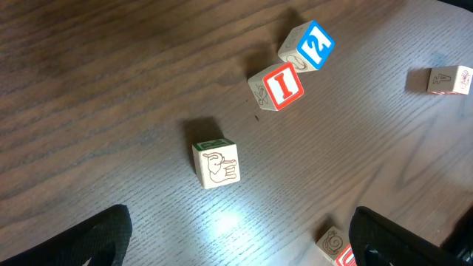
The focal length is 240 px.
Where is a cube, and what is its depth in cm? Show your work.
Position in the image: (275, 84)
Endpoints: (255, 98), (297, 76)
Apparent size = √((297 - 255)² + (98 - 76)²) = 47 px
True size ≈ 3.9 cm
Depth = focal length × true size / apparent size = 240 × 3.9 / 47 = 19.9 cm
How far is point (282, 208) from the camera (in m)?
0.25
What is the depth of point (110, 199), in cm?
18.5
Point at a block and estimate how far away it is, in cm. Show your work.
Position in the image: (307, 46)
Endpoints: (289, 33), (324, 61)
Apparent size = √((324 - 289)² + (61 - 33)²) = 45 px
True size ≈ 3.9 cm
Depth = focal length × true size / apparent size = 240 × 3.9 / 45 = 20.8 cm
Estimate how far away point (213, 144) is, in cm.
19.1
